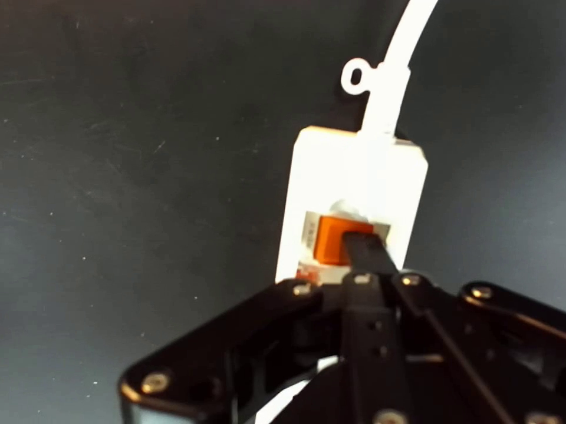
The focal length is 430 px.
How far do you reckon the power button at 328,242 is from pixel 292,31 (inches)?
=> 3.6 in
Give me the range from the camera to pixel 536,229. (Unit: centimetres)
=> 19.5 cm
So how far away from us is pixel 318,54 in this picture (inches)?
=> 7.3 in
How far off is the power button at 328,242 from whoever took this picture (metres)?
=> 0.172 m
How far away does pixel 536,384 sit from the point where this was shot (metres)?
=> 0.077 m
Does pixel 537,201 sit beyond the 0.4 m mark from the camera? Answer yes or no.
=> no
